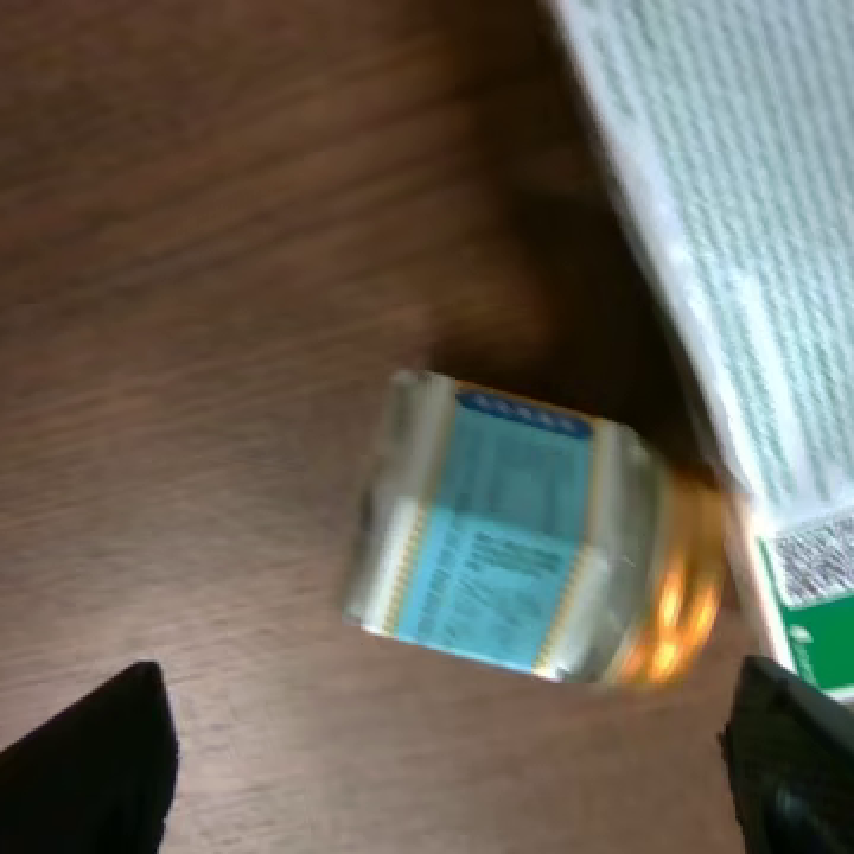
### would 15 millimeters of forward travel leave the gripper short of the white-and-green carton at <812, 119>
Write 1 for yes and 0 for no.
1

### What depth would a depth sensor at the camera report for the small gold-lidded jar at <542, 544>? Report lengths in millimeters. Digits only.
103

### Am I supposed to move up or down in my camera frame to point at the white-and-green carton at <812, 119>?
up

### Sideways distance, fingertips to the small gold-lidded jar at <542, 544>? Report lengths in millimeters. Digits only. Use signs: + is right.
+12

